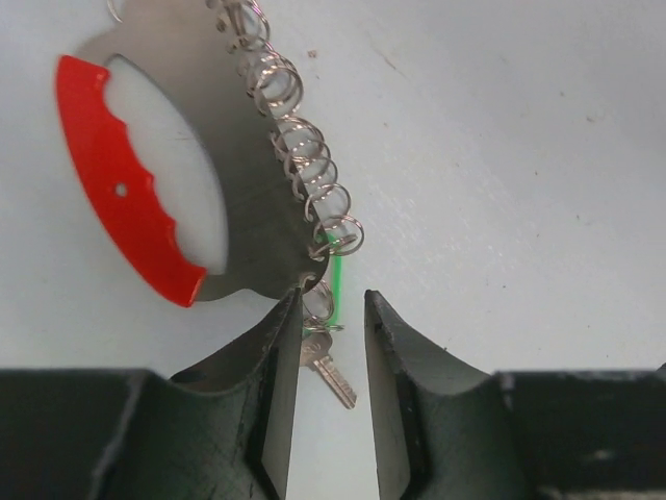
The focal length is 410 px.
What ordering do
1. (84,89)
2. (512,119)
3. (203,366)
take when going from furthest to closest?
(512,119) > (84,89) > (203,366)

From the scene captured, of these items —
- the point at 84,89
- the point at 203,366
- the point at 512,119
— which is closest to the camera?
the point at 203,366

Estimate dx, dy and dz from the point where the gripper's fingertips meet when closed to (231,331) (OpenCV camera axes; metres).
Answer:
(-0.048, 0.021, 0.042)

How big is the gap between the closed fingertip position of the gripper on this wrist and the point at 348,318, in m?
0.052

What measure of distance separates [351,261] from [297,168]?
0.051 metres

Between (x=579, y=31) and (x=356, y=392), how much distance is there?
8.35 inches

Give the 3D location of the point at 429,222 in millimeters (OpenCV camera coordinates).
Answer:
(46, -13, 200)

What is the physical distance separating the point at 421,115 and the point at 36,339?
207 mm

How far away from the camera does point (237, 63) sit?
18.2 cm

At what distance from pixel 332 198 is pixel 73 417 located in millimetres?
167

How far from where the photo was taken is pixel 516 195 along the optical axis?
0.204 m

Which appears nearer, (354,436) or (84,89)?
(84,89)

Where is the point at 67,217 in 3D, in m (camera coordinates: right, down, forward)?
(-0.120, -0.014, 0.179)

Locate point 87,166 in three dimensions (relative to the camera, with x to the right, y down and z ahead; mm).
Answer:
(-109, -36, 176)

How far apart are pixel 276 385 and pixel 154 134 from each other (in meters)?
0.142

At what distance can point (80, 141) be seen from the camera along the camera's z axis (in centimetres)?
17.5

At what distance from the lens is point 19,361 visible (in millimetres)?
181

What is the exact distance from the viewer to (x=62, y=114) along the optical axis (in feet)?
0.568

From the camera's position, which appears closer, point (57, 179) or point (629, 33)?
point (57, 179)

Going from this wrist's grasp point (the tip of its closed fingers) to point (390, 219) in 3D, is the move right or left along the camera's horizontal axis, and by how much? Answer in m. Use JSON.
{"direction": "right", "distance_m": 0.028}

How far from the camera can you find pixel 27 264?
0.178 metres

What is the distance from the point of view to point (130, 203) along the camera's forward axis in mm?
180

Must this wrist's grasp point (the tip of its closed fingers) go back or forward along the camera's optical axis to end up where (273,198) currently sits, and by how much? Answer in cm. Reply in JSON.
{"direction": "forward", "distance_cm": 3.8}

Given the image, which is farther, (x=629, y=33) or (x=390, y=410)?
(x=629, y=33)

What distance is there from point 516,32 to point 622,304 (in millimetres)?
153

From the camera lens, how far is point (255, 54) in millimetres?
183

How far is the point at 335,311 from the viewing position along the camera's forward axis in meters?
0.197
